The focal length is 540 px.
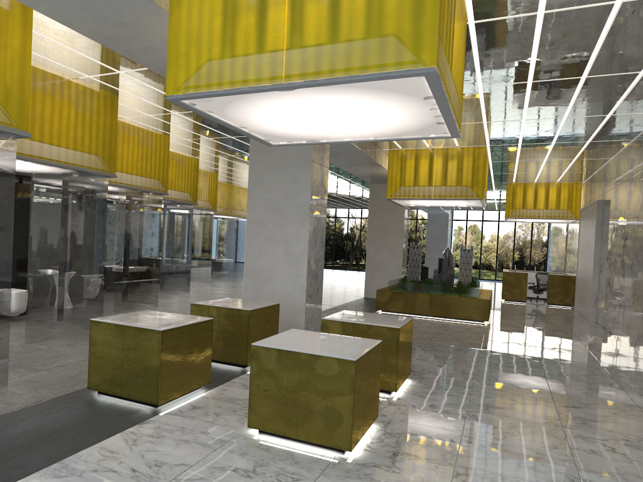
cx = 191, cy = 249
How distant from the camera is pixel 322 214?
13397mm

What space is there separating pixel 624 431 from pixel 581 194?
2205 centimetres

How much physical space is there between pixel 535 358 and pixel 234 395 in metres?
8.41

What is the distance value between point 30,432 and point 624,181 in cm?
1890

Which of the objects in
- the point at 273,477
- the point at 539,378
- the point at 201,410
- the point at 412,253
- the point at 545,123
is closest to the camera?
the point at 273,477

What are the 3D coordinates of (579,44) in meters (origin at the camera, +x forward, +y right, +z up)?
(8.78, 6.38, 3.35)

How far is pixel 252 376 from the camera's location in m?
6.67

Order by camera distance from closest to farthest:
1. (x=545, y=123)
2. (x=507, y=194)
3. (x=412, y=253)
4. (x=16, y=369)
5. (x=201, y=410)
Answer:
1. (x=201, y=410)
2. (x=16, y=369)
3. (x=545, y=123)
4. (x=412, y=253)
5. (x=507, y=194)

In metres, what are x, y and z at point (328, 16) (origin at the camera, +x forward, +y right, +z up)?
(5.60, 1.44, 2.43)

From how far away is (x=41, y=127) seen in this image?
1134cm

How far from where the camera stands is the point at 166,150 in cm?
1837

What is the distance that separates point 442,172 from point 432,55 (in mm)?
14617

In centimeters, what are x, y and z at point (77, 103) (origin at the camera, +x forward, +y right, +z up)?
(1224, -259, 333)

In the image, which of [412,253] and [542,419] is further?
[412,253]

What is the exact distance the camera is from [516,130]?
15.2 meters

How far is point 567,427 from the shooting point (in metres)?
7.62

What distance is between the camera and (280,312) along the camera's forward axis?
12873 mm

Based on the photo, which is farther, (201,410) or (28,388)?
(28,388)

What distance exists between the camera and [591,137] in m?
15.8

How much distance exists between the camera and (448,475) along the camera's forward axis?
19.0 ft

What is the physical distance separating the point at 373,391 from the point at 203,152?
16.0 meters

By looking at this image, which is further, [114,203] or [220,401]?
[114,203]

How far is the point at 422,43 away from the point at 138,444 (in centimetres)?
523
